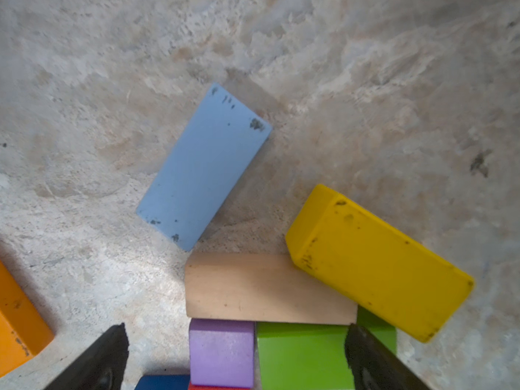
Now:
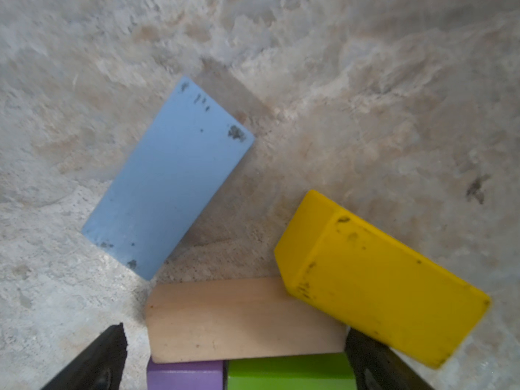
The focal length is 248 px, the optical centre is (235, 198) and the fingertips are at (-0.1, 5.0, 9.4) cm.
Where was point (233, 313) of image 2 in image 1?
[257, 278]
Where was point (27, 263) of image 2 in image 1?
[90, 244]
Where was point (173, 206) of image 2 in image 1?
[208, 187]
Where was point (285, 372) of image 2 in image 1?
[302, 331]
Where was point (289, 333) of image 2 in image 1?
[305, 297]
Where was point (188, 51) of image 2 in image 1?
[215, 64]
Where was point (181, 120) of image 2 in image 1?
[212, 117]
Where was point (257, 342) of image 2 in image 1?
[277, 307]
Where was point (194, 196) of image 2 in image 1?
[223, 181]
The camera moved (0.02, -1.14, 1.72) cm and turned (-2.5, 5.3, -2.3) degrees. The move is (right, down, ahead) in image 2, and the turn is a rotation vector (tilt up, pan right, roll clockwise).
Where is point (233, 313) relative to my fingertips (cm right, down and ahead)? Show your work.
In image 1: (257, 278)
Lens distortion: small
Without the rotation = (257, 278) rotated by (2.5, -5.3, 2.3) degrees = (231, 266)
Parallax in y = 266 - 313 = -47 px
Pixels from centre = 266 - 198 = 68 px
Depth = (focal length · move down - pixels from centre · move ahead) / parallax = (248 · (-1.14) - 68 · 1.72) / (-47) = (-282.72 - 116.96) / (-47) = -399.68 / (-47) = 8.5 cm
Right of the camera ≈ -0.1 cm
Down from the camera ≈ 3.7 cm
Offset = (right, down, depth) - fingertips = (-0.1, 3.7, 8.5) - (-0.1, 5.0, 9.4) = (0.0, -1.3, -0.9) cm
Between the fingers? maybe
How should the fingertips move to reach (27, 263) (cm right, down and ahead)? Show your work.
In image 1: (90, 244)
Lens distortion: small
Without the rotation = (90, 244) rotated by (2.5, -5.3, 2.3) degrees = (57, 229)
Parallax in y = 229 - 263 = -34 px
Pixels from centre = 229 - 198 = 31 px
Depth = (focal length · move down - pixels from centre · move ahead) / parallax = (248 · (-1.14) - 31 · 1.72) / (-34) = (-282.72 - 53.32) / (-34) = -336.04 / (-34) = 9.9 cm
Right of the camera ≈ -8.3 cm
Down from the camera ≈ 2.4 cm
Offset = (right, down, depth) - fingertips = (-8.3, 2.4, 9.9) - (-0.1, 5.0, 9.4) = (-8.2, -2.6, 0.5) cm
Between the fingers? no
